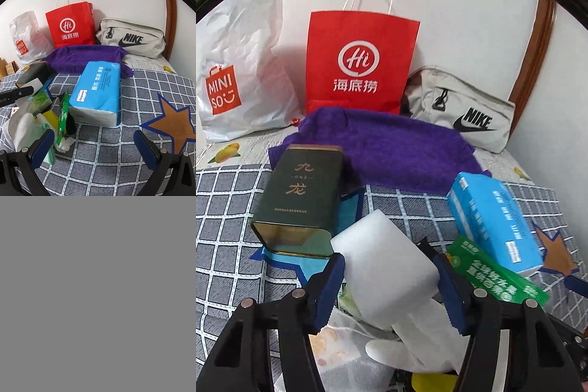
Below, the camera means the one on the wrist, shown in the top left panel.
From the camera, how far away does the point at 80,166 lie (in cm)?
13.2

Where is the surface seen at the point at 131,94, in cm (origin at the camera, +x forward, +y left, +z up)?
(23.2, -8.7, 0.9)

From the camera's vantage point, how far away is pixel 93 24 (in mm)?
409

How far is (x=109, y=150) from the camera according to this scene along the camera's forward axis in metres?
0.150

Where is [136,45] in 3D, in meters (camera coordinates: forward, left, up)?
(0.361, -0.178, 0.245)

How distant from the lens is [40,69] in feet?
0.854

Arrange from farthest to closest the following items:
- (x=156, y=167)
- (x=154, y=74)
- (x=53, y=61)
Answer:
(x=53, y=61) → (x=154, y=74) → (x=156, y=167)

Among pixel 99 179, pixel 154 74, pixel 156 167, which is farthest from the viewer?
pixel 154 74

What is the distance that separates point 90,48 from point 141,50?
0.248 meters

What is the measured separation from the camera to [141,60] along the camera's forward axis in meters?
0.360

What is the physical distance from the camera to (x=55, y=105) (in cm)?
22.8

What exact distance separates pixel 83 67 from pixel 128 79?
0.468 ft

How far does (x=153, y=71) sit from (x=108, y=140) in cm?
26.7

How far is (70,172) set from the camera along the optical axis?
123 mm

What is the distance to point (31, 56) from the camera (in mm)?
406

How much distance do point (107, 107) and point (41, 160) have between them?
0.386 ft

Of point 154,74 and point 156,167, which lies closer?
point 156,167

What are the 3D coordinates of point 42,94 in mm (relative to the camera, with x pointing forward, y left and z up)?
(223, 150, 11)

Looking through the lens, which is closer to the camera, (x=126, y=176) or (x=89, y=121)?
(x=126, y=176)

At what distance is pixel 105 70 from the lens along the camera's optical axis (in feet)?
0.685

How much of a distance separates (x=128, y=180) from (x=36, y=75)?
0.353m

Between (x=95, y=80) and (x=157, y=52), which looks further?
(x=157, y=52)

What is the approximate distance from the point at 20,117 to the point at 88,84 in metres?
0.144
